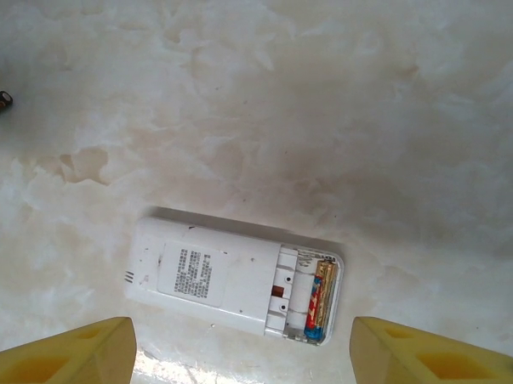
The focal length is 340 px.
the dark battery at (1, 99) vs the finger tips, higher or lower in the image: Higher
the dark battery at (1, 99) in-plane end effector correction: Left by 18.1 cm and up by 3.7 cm
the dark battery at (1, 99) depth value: 25.0 cm
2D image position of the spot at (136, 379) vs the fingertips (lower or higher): Lower
